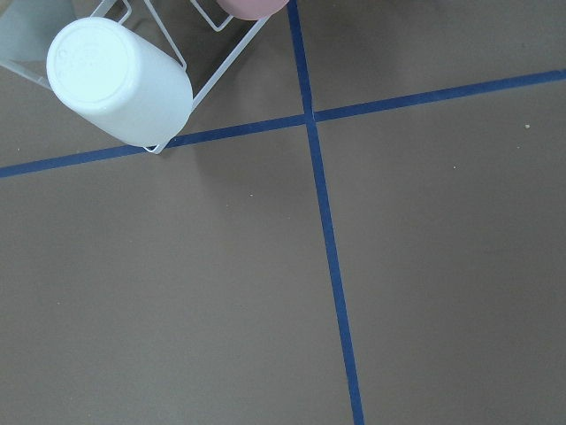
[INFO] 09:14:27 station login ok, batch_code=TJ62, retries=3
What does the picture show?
A white cup and part of a pink item sit on a white wire rack at the top of a grey-brown surface crossed by blue lines.

Tell me which of pixel [49, 73] and pixel [552, 129] is more distant from the lens.
Of the pair pixel [49, 73] and pixel [552, 129], the one farther out is pixel [552, 129].

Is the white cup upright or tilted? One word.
Tilted

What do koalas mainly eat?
Eucalyptus leaves

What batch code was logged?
The logged batch code is TJ62.

what is distance of pixel [430, 321] to the camera
The estimated depth of pixel [430, 321] from the camera is 38.7 centimetres.

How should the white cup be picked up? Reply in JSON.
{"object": "white cup", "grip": "around the sides", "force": "gentle", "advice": "lift it clear of the rack wires before moving away"}

How far is the point at [120, 84] from where the picture was taken?
The photo places the point at [120, 84] at a depth of 23.6 centimetres.

